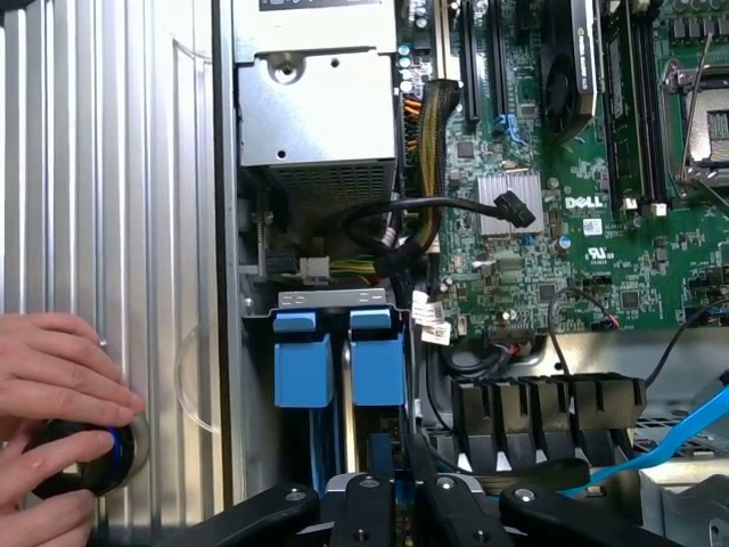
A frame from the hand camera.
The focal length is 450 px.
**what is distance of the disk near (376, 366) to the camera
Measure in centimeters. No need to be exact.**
The camera is 18 centimeters from the disk near (376, 366).

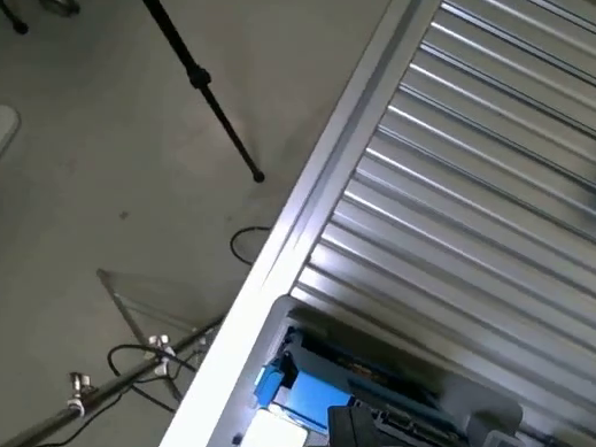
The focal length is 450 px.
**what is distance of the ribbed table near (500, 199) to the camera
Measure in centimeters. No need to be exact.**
The camera is 36 centimeters from the ribbed table near (500, 199).

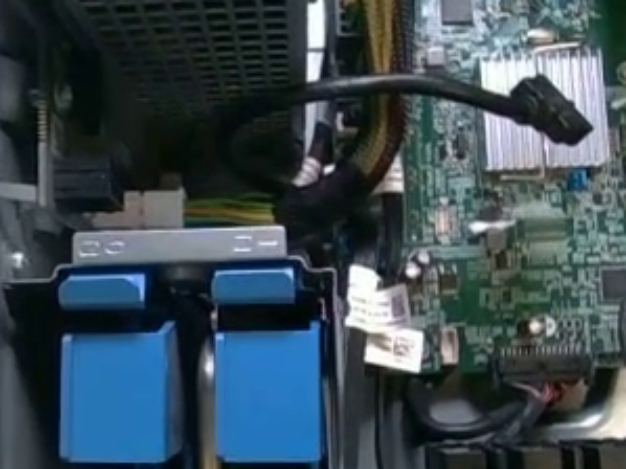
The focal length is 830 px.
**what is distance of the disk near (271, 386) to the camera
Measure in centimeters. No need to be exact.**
The camera is 17 centimeters from the disk near (271, 386).

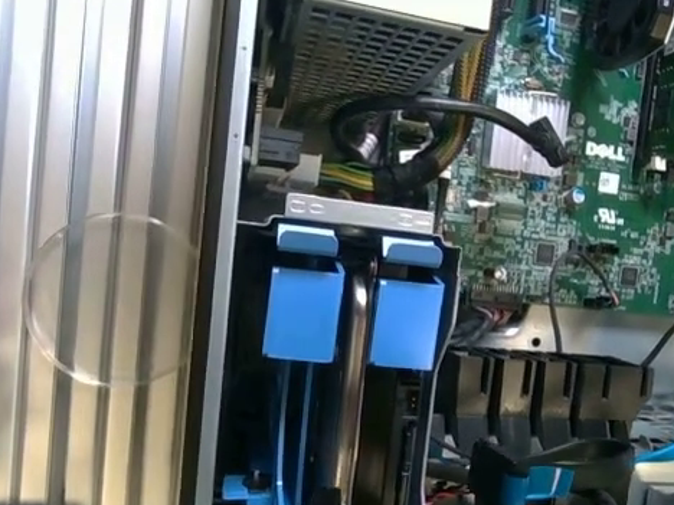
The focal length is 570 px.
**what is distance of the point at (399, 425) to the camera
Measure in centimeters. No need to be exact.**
The camera is 17 centimeters from the point at (399, 425).

